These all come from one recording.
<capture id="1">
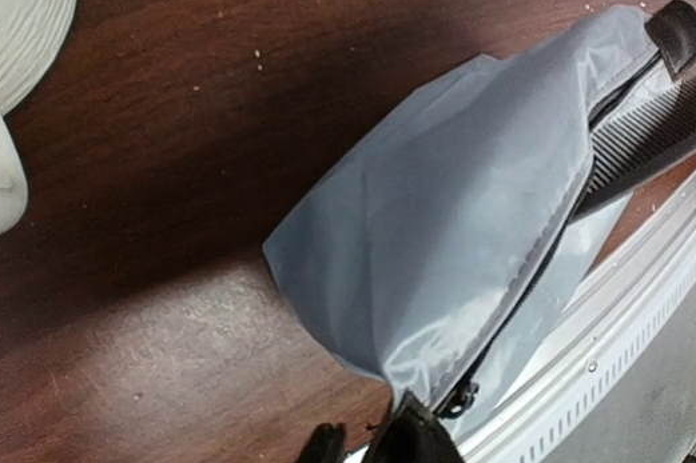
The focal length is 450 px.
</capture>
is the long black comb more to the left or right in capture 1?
right
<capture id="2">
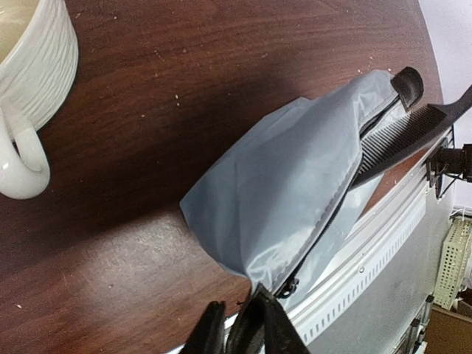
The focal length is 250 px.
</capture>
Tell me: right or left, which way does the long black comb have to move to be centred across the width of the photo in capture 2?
left
